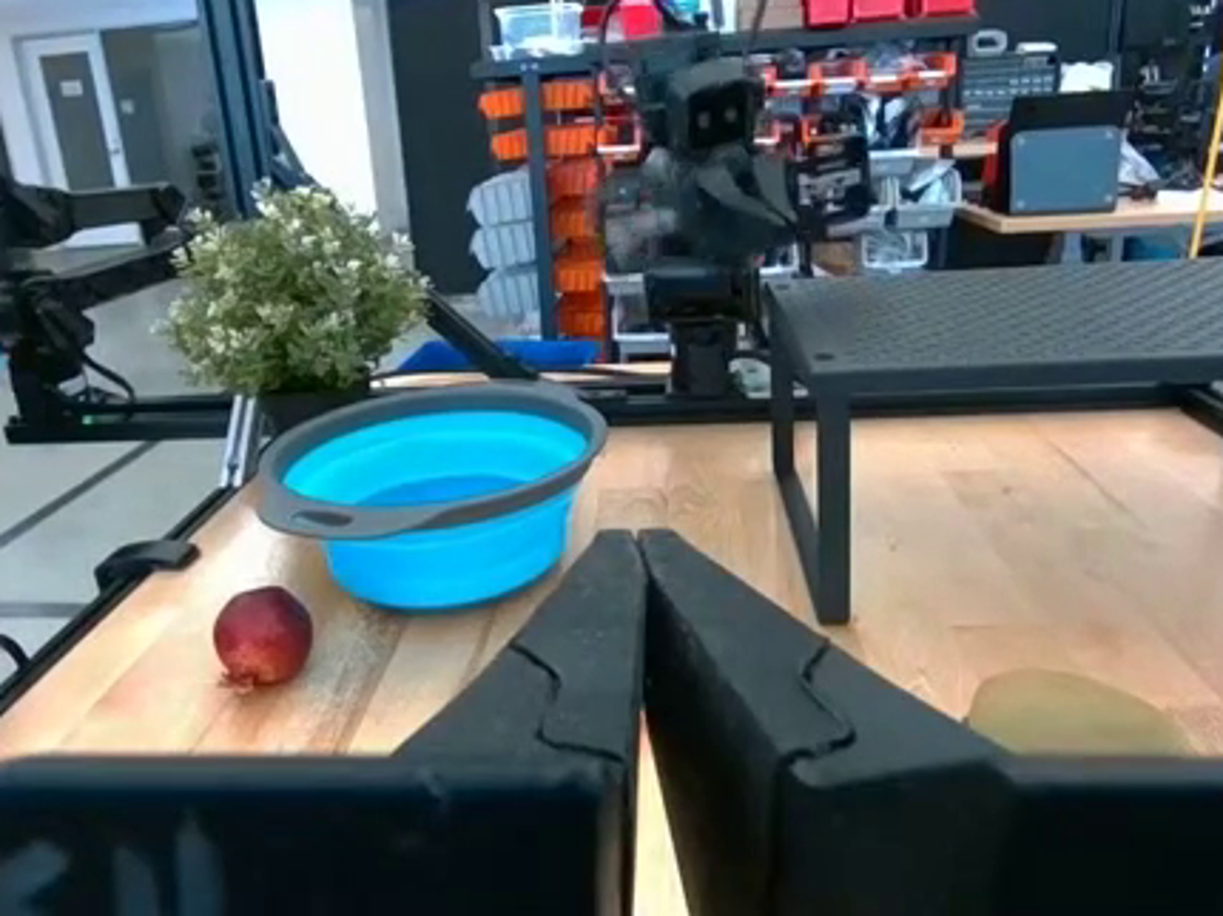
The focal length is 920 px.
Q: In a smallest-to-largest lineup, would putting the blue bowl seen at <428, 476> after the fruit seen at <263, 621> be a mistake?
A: no
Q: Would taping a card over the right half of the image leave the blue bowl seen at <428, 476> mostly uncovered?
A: yes
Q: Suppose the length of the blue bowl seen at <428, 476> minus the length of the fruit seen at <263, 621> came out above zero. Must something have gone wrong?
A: no
